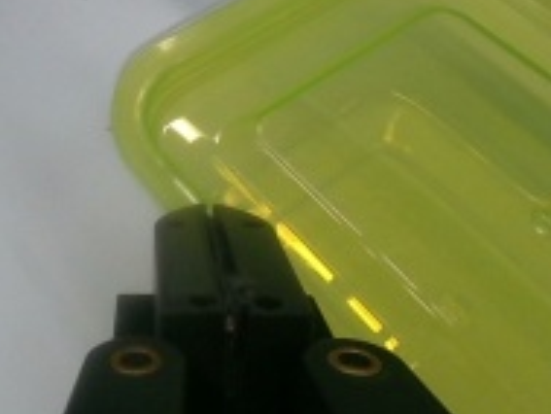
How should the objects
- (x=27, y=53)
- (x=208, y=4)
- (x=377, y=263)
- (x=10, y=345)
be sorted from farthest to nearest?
(x=208, y=4) → (x=27, y=53) → (x=377, y=263) → (x=10, y=345)

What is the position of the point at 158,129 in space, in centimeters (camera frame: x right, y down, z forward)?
(-3.4, -2.2, 18.1)

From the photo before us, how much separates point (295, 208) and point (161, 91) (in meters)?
0.05

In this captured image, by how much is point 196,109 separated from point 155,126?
1.3cm

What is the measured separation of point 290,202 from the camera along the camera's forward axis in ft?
0.57

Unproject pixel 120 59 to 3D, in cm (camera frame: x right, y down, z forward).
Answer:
(-4.8, -4.6, 19.5)

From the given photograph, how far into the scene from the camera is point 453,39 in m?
0.21

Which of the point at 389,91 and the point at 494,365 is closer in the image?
the point at 494,365

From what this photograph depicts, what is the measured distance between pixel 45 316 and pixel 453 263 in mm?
104

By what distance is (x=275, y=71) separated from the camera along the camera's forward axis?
7.73 inches

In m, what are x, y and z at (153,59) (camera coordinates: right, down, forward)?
(-0.037, -0.044, 0.190)

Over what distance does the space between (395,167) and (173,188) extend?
61 millimetres

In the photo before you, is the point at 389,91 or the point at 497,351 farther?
the point at 389,91

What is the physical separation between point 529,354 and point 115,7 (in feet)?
0.51

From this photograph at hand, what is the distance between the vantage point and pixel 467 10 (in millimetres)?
220

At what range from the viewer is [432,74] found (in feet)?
0.67

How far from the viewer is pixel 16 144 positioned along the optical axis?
173 mm

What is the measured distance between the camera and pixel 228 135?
0.18m

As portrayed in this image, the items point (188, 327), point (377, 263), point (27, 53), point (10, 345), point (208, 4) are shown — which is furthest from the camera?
point (208, 4)

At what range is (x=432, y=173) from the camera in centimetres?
18.5

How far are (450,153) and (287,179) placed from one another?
0.154 feet

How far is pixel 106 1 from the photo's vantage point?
207 millimetres

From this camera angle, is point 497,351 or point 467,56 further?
point 467,56
